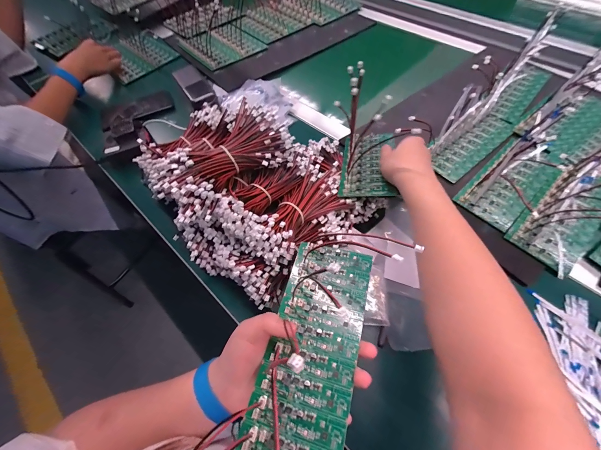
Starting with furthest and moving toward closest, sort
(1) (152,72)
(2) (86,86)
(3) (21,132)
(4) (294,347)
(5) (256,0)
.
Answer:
(5) (256,0) → (1) (152,72) → (2) (86,86) → (3) (21,132) → (4) (294,347)

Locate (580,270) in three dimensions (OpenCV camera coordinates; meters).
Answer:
(0.377, 0.061, 0.350)

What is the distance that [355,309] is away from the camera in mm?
260

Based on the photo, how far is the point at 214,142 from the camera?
36.6 centimetres

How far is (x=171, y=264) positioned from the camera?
1.14 m

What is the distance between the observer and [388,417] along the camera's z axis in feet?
1.00

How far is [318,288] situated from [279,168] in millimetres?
174

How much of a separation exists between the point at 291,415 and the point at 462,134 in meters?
0.52

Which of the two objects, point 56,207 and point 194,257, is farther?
point 56,207

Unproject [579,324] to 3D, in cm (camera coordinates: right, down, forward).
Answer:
(33.9, 12.2, 31.7)

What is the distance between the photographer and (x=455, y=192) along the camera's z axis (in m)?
0.42

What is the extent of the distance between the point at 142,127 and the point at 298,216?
1.277 feet

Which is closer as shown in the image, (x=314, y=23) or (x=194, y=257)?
(x=194, y=257)

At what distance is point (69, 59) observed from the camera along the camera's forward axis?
0.53 m

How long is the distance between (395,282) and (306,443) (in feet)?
0.69

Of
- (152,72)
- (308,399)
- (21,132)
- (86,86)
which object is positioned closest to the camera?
(308,399)

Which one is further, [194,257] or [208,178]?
[194,257]

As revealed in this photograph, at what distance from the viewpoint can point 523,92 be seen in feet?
1.73

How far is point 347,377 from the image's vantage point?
0.23m

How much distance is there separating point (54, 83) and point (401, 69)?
813mm

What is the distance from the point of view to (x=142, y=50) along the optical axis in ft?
2.16

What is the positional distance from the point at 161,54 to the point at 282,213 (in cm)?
63.2

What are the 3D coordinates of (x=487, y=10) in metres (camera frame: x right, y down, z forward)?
(0.754, -0.868, 1.050)
